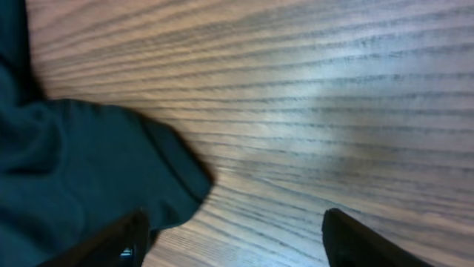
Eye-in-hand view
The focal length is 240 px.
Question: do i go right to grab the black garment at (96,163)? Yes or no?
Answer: No

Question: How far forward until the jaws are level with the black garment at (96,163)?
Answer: 3.9 inches ahead.

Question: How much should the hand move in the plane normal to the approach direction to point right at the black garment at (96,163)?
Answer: The gripper should go 4.6 inches left and 1.4 inches down.

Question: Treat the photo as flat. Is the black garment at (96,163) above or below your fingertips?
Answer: In the photo, the black garment at (96,163) is above the fingertips.

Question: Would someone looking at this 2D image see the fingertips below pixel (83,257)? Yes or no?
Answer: No.

